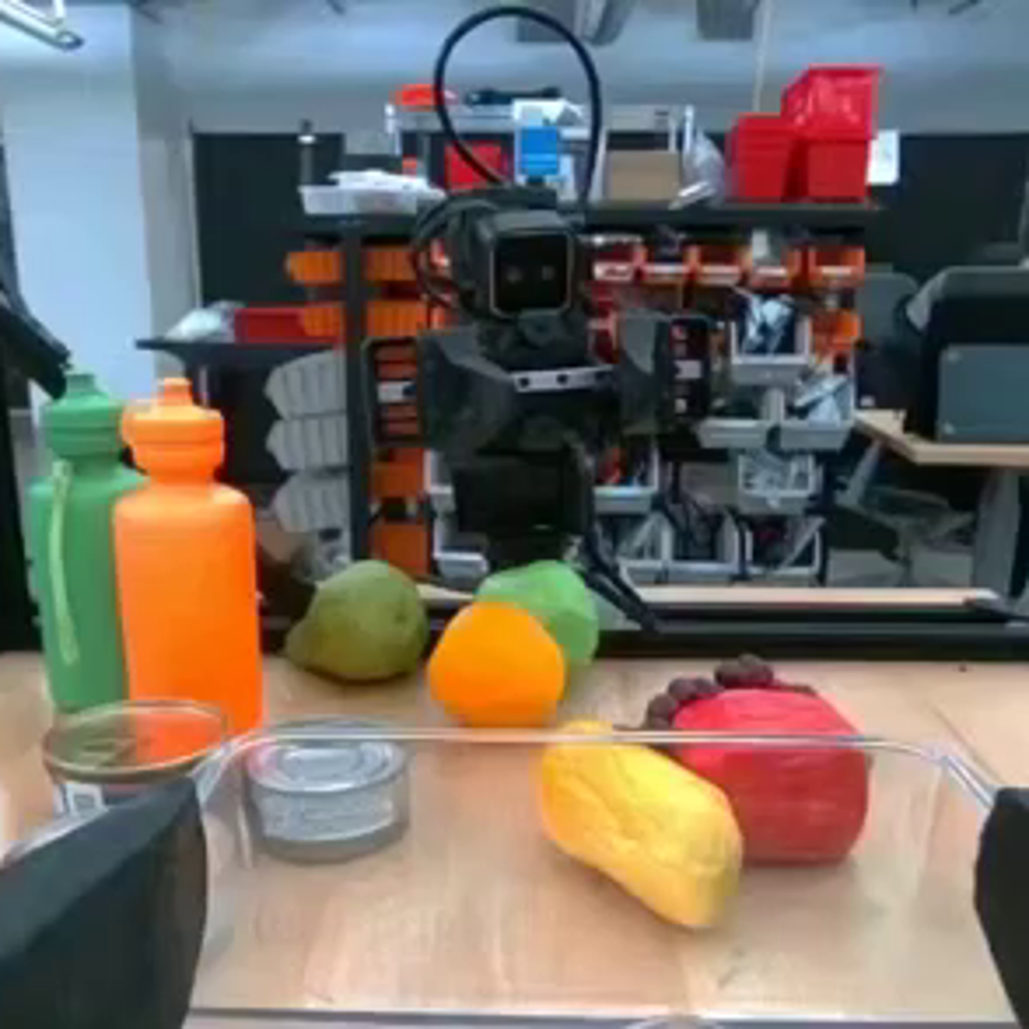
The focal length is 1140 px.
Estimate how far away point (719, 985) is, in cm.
41.1
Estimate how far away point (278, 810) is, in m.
0.493
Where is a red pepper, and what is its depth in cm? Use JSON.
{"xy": [796, 789], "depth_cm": 47.5}
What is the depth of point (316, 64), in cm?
450.0
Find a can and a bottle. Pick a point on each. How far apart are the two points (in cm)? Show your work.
Can: at (327, 785), depth ~ 49.7 cm
Bottle: at (180, 519), depth ~ 57.1 cm
Difference across the image ~ 15.0 cm
Depth difference = 57.1 - 49.7 = 7.4 cm
Straight-line distance = sqrt(difference across the image**2 + depth difference**2) = sqrt(15.0**2 + 7.4**2) = 16.7 cm
